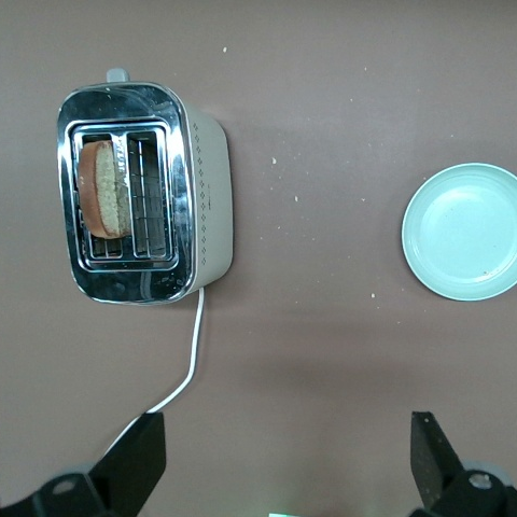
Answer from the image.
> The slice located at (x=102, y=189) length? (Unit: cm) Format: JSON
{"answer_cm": 10.1}
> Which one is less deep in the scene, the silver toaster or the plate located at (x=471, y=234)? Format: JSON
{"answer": "silver toaster"}
